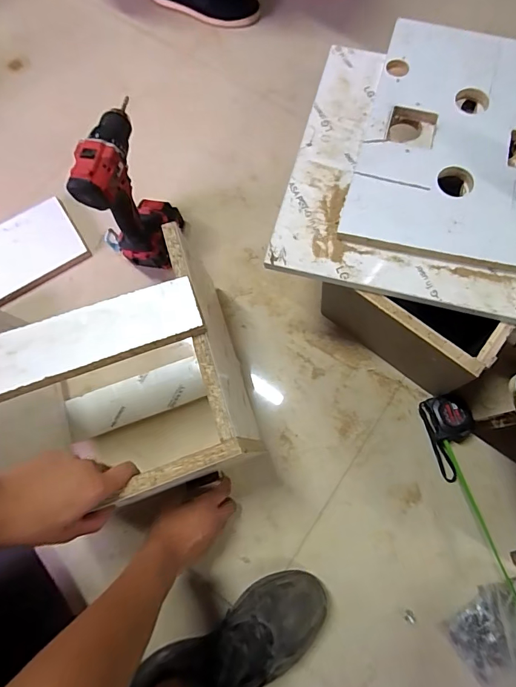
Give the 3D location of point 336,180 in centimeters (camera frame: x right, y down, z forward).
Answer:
(11.3, -23.2, 55.4)

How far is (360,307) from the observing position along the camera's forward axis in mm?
692

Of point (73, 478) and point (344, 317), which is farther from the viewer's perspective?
point (344, 317)

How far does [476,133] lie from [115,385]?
0.68 metres

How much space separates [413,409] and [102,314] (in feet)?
1.60

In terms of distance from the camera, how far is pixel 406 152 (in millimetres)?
529

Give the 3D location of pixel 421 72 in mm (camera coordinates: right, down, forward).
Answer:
(247, -408, 560)

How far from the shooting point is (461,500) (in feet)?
2.02

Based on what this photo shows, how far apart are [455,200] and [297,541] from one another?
54.7 centimetres

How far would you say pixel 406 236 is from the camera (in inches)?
19.55

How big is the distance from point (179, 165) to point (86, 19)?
0.43 m

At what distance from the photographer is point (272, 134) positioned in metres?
0.82

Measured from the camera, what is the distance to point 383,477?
640 mm

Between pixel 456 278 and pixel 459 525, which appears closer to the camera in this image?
pixel 456 278

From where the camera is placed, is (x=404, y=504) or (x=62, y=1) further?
(x=62, y=1)

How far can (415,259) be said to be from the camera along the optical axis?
1.662 ft

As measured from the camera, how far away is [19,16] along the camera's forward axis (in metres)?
0.98

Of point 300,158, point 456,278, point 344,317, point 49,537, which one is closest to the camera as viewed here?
point 49,537

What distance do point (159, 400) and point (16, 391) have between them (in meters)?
0.23

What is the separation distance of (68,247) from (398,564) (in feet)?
2.54

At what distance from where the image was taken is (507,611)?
0.53m

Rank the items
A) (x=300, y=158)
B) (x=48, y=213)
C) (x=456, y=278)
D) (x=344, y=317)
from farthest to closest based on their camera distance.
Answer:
(x=48, y=213), (x=344, y=317), (x=300, y=158), (x=456, y=278)

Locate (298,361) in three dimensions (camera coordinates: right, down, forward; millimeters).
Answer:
(77, 30, 713)
